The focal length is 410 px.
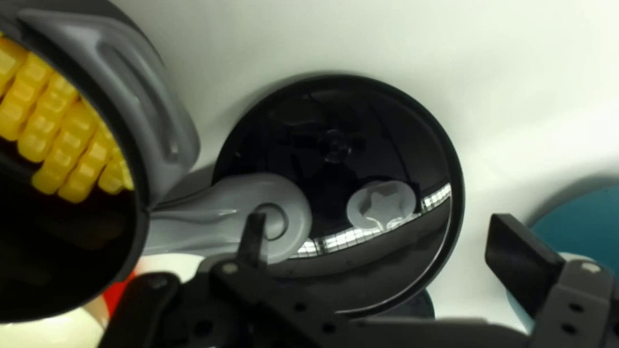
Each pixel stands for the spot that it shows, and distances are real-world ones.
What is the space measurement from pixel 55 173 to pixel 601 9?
0.259 m

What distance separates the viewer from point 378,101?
19.1 centimetres

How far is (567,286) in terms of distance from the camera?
10.2 cm

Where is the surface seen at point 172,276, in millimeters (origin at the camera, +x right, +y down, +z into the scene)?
(-37, 28, 109)

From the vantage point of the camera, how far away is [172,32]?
178 mm

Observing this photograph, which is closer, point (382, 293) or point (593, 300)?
point (593, 300)

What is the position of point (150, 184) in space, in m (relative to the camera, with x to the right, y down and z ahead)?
(-0.050, 0.003, 0.126)

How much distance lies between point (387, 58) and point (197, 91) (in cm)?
9.0

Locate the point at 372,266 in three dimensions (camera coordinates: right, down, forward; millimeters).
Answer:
(33, 49, 219)

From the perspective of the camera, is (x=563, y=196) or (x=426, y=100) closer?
(x=426, y=100)

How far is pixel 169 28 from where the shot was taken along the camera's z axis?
0.177m

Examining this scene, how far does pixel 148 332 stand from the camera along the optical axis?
0.088m

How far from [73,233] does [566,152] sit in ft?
0.846

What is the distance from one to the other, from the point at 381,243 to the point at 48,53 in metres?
0.168

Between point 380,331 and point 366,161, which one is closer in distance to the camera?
point 380,331

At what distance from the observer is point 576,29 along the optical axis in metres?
0.191

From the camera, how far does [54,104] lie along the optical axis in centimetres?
17.2

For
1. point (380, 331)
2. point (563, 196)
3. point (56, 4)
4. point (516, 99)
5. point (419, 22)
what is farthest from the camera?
point (563, 196)

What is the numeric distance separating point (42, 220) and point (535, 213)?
0.266 metres

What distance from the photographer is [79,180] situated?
0.189 metres

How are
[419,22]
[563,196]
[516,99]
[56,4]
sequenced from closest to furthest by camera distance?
[56,4], [419,22], [516,99], [563,196]

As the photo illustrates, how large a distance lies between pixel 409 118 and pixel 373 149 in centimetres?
2.2

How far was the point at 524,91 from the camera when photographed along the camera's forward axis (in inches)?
8.02
